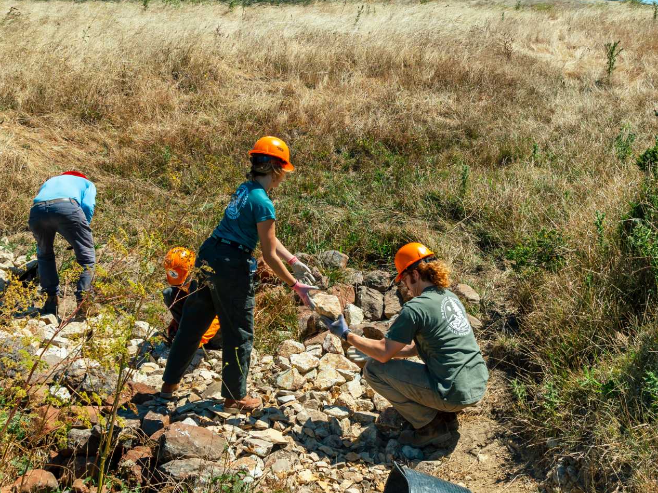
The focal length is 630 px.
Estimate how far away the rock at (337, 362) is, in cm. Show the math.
Opposite edges: (320, 359), (360, 369)
Actual span ≈ 31.9 cm
Span in the image = √((360 - 320)² + (369 - 359)²) = 41 px
Distance = focal length · actual span / span in the image = 630 · 31.9 / 41 = 490.2 cm
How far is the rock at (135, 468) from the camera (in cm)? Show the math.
Opposite edges: (136, 446), (136, 485)
Actual span ≈ 19.5 cm
Span in the image = 485 - 446 = 39 px
Distance = focal length · actual span / span in the image = 630 · 19.5 / 39 = 315.0 cm
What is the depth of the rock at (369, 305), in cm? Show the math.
Opposite edges: (369, 287), (369, 320)
Actual span ≈ 28.7 cm
Span in the image = 320 - 287 = 33 px
Distance = focal length · actual span / span in the image = 630 · 28.7 / 33 = 547.9 cm
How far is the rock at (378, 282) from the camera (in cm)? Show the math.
Opposite edges: (362, 281), (393, 281)
Actual span ≈ 29.1 cm
Span in the image = 393 - 362 = 31 px
Distance = focal length · actual span / span in the image = 630 · 29.1 / 31 = 591.4 cm
